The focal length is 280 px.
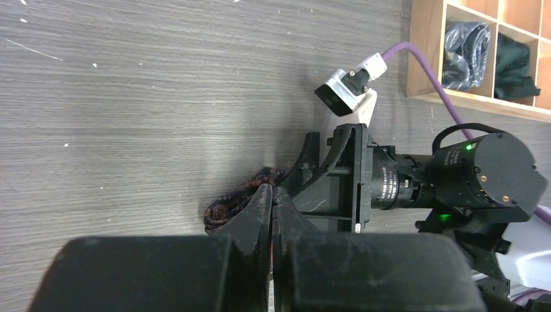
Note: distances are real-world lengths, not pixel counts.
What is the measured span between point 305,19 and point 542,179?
26.6cm

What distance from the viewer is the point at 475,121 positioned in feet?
1.499

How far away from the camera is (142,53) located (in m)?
0.256

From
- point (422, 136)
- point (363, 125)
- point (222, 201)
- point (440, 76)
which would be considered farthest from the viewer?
point (422, 136)

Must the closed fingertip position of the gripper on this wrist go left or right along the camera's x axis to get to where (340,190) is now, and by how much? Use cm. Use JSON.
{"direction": "right", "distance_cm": 5.7}

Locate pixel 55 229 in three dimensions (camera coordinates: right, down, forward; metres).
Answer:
(-0.186, 0.061, 0.235)

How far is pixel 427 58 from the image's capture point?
1.182 feet

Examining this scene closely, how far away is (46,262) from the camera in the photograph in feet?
0.768

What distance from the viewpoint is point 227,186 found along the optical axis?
29.4 centimetres

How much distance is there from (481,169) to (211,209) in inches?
9.21

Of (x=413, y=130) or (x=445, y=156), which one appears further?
(x=413, y=130)

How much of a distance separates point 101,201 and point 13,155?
0.240 feet

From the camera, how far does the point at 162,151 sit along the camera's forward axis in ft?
0.875

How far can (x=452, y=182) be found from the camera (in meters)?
0.222

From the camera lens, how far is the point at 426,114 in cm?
40.9

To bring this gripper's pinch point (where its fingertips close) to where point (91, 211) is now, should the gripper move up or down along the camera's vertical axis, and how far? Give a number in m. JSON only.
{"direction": "down", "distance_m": 0.030}

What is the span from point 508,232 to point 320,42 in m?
0.266

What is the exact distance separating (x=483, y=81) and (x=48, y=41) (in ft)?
1.670

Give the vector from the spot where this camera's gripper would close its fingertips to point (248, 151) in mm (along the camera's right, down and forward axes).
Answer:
(-26, -25, 153)

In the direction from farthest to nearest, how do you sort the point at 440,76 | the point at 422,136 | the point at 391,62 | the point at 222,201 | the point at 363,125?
the point at 422,136 > the point at 391,62 > the point at 440,76 > the point at 222,201 > the point at 363,125

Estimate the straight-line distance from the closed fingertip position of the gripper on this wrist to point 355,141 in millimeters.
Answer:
104

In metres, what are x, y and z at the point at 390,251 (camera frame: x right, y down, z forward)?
(0.014, 0.011, 0.033)

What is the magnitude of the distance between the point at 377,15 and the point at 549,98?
39.0 centimetres

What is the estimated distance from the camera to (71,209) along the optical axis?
0.785ft

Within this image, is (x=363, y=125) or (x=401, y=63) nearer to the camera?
(x=363, y=125)

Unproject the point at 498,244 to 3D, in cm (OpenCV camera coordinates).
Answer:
(19.3, 7.5, 24.0)

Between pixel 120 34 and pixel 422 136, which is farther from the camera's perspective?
pixel 422 136
